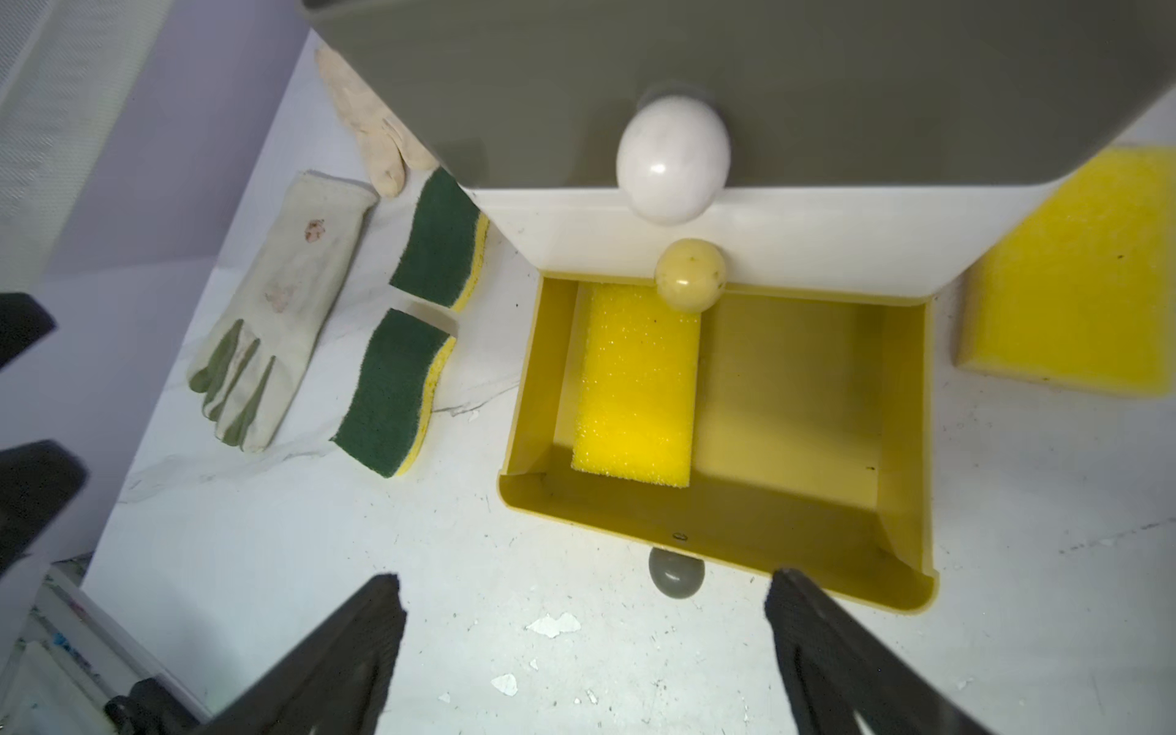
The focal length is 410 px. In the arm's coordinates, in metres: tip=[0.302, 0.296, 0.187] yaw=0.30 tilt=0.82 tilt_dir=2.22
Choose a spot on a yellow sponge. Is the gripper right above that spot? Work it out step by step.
Yellow sponge: pixel (634, 419)
Going straight down, the gripper lands at: (666, 543)
Offset right in the image ≈ -0.019 m
Offset up in the image ≈ 0.061 m
Image right, in the arm's axes = (cos(yaw), sin(yaw)) = (cos(0.30), sin(0.30)) = (0.955, 0.296)
Image up, in the arm's axes = (-sin(yaw), cos(yaw)) = (-0.296, 0.955)
Move = offset right × image right + offset up × image up = -0.019 × (0.955, 0.296) + 0.061 × (-0.296, 0.955) = (-0.036, 0.053) m
New position = tip + move = (0.302, 0.296) + (-0.036, 0.053) = (0.266, 0.349) m
Distance to move = √((-0.036)² + 0.053²) = 0.064 m
Lined up (within 0.02 m)? 0.064 ≥ 0.02, so no
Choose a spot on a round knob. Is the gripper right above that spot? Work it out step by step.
Round knob: pixel (675, 144)
Going straight down, the gripper lands at: (666, 543)
Offset right in the image ≈ 0.029 m
Offset up in the image ≈ 0.094 m
Image right, in the arm's axes = (cos(yaw), sin(yaw)) = (cos(0.30), sin(0.30)) = (0.955, 0.296)
Image up, in the arm's axes = (-sin(yaw), cos(yaw)) = (-0.296, 0.955)
Move = offset right × image right + offset up × image up = 0.029 × (0.955, 0.296) + 0.094 × (-0.296, 0.955) = (0.000, 0.098) m
New position = tip + move = (0.302, 0.296) + (0.000, 0.098) = (0.302, 0.394) m
Distance to move = √(0.000² + 0.098²) = 0.098 m
Lined up (within 0.02 m)? 0.098 ≥ 0.02, so no
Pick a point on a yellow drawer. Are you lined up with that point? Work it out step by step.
Yellow drawer: pixel (806, 493)
Going straight down, the gripper lands at: (666, 543)
Offset right in the image ≈ 0.071 m
Offset up in the image ≈ 0.023 m
Image right, in the arm's axes = (cos(yaw), sin(yaw)) = (cos(0.30), sin(0.30)) = (0.955, 0.296)
Image up, in the arm's axes = (-sin(yaw), cos(yaw)) = (-0.296, 0.955)
Move = offset right × image right + offset up × image up = 0.071 × (0.955, 0.296) + 0.023 × (-0.296, 0.955) = (0.061, 0.043) m
New position = tip + move = (0.302, 0.296) + (0.061, 0.043) = (0.363, 0.339) m
Distance to move = √(0.061² + 0.043²) = 0.075 m
Lined up (within 0.02 m)? 0.075 ≥ 0.02, so no
